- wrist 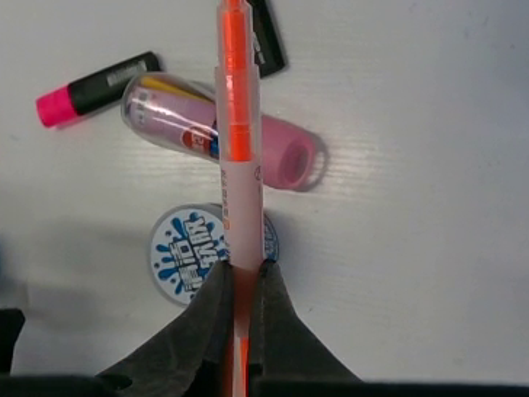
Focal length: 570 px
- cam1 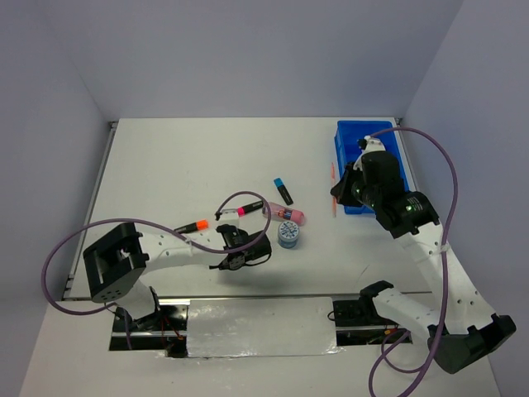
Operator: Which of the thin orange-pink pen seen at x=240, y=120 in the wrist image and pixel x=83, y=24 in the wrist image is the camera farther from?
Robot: pixel x=83, y=24 in the wrist image
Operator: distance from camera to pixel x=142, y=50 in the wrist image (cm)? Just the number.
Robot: 43.3
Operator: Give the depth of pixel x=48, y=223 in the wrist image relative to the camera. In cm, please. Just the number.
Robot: 46.3
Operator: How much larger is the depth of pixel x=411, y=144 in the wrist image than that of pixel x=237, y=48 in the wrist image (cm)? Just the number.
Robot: 24.3
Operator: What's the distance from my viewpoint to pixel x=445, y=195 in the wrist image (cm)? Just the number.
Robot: 36.1
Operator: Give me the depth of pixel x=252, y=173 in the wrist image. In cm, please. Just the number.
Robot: 13.4
